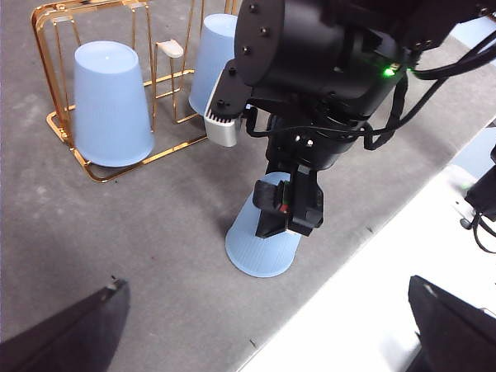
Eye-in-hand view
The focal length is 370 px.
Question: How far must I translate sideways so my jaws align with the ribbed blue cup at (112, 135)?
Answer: I'd say 16.2 cm to the left.

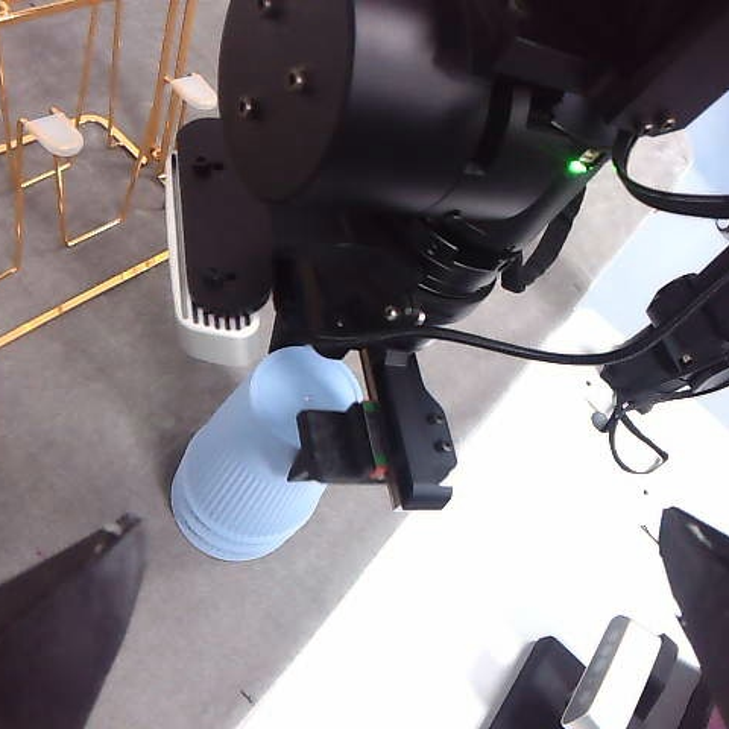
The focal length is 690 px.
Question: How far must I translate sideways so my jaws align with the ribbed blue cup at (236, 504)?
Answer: I'd say 9.2 cm to the left.

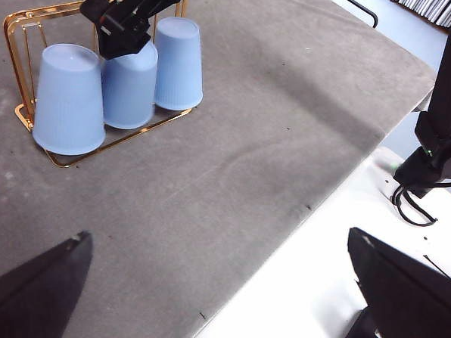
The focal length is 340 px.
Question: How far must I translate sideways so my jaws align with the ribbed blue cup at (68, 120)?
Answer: I'd say 17.1 cm to the left.

